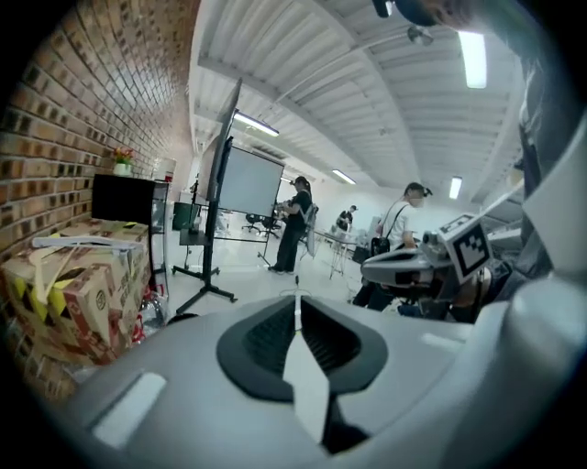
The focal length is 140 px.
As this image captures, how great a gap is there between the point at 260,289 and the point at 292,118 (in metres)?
3.173

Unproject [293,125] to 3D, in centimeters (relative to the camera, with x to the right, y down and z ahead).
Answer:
(-4.3, -234.3, 262.9)

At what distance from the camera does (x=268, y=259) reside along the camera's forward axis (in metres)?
2.505

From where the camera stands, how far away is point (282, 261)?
6.700ft

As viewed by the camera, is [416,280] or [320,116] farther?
[320,116]

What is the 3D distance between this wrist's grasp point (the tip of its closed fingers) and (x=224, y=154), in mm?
1240

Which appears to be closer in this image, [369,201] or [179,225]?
[179,225]

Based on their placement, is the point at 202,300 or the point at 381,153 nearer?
the point at 202,300

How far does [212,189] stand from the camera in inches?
23.25

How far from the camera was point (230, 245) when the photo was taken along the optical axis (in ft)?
8.797

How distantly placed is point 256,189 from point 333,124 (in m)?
2.070

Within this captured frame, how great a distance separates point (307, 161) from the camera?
4.013 m

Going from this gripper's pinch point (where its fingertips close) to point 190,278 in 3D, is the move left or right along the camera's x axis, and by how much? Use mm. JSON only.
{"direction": "left", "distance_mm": 1208}

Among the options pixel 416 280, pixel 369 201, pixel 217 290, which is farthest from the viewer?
pixel 369 201

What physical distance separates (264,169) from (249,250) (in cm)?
161.5

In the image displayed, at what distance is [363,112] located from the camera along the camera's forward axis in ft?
5.557

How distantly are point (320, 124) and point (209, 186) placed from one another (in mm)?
2732

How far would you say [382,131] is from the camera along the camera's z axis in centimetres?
194.7

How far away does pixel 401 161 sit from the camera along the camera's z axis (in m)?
2.583

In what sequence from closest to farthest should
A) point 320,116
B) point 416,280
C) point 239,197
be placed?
point 416,280, point 239,197, point 320,116

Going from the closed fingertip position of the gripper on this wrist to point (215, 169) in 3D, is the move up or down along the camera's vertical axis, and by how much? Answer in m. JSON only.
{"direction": "up", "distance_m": 0.351}

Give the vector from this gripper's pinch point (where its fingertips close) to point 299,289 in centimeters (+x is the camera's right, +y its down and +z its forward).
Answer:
(4.1, 75.1, 168.5)

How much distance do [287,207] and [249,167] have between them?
73.6 centimetres

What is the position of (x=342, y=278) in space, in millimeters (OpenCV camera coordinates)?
(888, 894, 2475)

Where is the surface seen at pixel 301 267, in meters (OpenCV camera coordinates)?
(0.103, 0.679, 2.552)

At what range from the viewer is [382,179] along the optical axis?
3893mm

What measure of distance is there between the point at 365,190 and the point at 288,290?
13.614 feet
